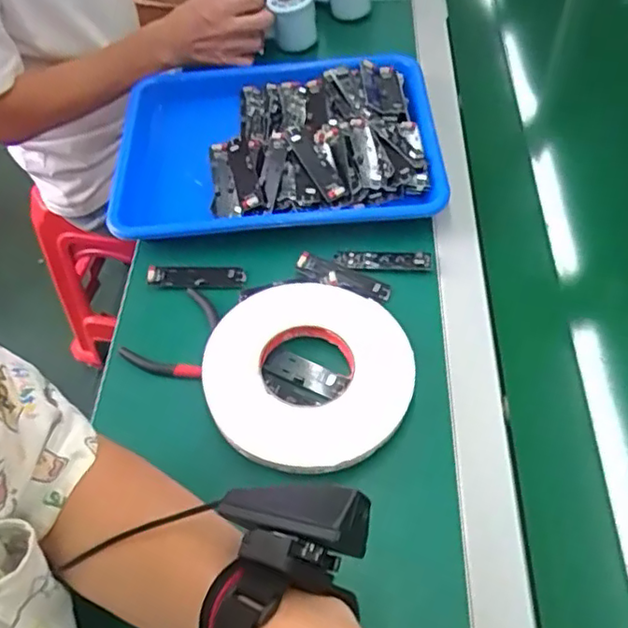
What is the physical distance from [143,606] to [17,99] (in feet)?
2.065

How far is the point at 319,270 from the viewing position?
1.939 ft

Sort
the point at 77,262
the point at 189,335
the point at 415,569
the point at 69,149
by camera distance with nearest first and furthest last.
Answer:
1. the point at 415,569
2. the point at 189,335
3. the point at 69,149
4. the point at 77,262

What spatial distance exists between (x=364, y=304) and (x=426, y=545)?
0.674ft

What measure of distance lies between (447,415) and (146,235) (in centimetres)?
33.1

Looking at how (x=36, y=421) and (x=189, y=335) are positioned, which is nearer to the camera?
(x=36, y=421)

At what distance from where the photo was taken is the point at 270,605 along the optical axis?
279mm

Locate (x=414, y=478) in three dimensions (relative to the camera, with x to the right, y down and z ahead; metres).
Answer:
(0.078, 0.129, 0.489)

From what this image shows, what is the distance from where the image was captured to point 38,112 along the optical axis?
0.756 metres

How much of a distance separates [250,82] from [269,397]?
16.16 inches

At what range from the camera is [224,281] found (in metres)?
0.592

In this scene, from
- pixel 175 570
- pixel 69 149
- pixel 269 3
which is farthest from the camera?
pixel 69 149

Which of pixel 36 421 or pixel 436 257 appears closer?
pixel 36 421

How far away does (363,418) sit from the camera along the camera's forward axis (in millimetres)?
490

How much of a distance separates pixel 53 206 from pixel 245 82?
411 mm

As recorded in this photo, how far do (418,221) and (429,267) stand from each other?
0.168 ft

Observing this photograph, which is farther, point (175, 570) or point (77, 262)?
point (77, 262)

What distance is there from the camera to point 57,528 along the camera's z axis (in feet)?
1.230

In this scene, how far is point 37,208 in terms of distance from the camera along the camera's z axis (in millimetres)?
1074

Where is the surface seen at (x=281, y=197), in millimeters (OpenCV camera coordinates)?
(-31, -113, 611)

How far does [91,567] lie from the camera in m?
0.364

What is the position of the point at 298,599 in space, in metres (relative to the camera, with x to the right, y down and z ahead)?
(-0.007, 0.133, 0.292)

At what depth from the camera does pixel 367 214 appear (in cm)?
60.7
